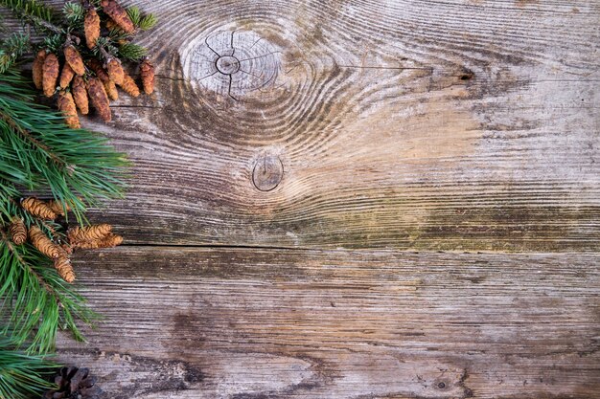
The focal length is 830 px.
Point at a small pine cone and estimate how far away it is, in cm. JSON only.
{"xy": [50, 74], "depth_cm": 59.6}
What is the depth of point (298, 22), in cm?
64.4
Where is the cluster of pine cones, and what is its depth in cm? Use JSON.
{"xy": [63, 245], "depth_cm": 63.3}
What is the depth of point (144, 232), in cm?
66.2
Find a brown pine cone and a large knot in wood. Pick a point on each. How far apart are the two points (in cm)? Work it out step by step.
Brown pine cone: pixel (99, 98), depth ≈ 61.2 cm
Large knot in wood: pixel (232, 63), depth ≈ 64.1 cm
Offset across the image ≈ 10.1 cm
Depth offset = 64.1 − 61.2 = 2.9 cm
Straight-line distance = √(offset across the image² + depth offset²) = √(10.1² + 2.9²) = 10.5 cm
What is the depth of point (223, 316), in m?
0.674
